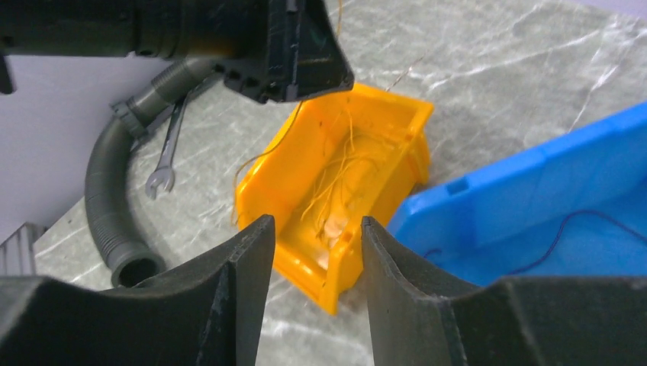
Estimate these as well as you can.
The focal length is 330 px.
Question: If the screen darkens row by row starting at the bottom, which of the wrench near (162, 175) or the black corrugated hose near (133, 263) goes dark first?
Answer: the black corrugated hose

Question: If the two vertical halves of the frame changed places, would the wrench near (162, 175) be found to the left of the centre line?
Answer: no

